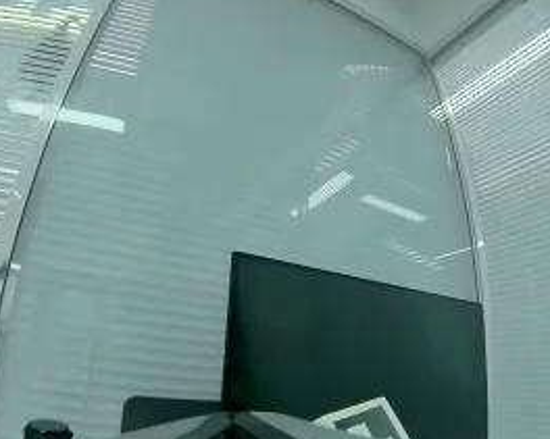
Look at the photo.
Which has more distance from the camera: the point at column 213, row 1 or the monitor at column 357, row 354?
point at column 213, row 1
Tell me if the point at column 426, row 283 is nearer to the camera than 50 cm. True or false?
False.
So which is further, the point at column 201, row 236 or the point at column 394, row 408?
point at column 201, row 236
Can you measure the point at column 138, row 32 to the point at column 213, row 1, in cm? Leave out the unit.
30.3
